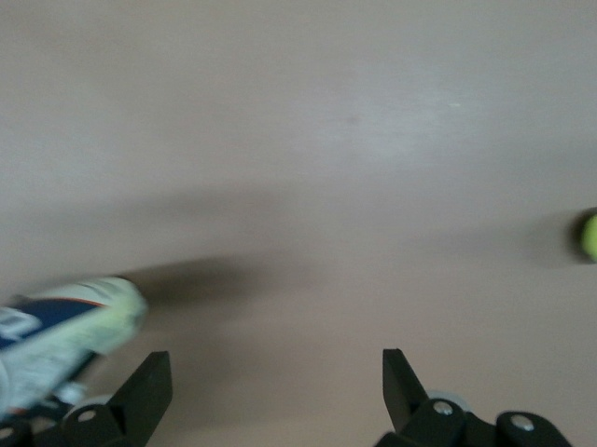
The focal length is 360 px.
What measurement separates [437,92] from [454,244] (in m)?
0.172

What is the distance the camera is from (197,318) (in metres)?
0.418

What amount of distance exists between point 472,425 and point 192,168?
0.351 metres

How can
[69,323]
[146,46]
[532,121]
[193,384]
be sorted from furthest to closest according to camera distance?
[193,384] → [532,121] → [146,46] → [69,323]

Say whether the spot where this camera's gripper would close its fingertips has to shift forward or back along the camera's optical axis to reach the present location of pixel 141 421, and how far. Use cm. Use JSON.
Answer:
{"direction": "back", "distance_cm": 4.2}

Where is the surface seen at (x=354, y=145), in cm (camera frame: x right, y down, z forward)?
(5.8, -8.7, 39.4)

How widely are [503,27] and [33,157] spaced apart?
51.5cm

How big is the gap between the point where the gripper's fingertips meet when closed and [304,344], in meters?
0.279

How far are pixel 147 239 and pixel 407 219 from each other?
29.1cm

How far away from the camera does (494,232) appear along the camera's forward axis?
0.418 metres

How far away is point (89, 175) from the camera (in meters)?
0.383

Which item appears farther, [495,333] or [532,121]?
[495,333]

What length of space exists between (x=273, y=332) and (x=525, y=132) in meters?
0.365

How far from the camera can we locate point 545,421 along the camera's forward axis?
0.096 metres

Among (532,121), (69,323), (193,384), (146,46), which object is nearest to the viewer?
(69,323)

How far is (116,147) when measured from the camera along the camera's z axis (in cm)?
37.9

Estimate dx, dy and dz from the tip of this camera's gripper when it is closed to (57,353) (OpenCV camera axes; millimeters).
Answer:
(-177, 40, 113)

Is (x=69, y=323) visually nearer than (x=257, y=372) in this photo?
Yes

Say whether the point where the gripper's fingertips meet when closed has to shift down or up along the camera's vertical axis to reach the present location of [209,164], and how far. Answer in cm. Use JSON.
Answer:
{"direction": "up", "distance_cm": 12.5}

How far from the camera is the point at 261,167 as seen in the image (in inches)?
15.44

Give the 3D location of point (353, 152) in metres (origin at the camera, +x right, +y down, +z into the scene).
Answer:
(0.057, -0.080, 0.395)

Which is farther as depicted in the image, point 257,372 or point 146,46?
point 257,372

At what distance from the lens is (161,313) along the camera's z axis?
1.358 ft

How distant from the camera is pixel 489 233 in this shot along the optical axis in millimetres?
417

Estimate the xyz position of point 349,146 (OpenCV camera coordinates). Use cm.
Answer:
(5.3, -8.6, 39.4)

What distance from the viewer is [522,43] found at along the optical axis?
0.381 m

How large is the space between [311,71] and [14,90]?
303 millimetres
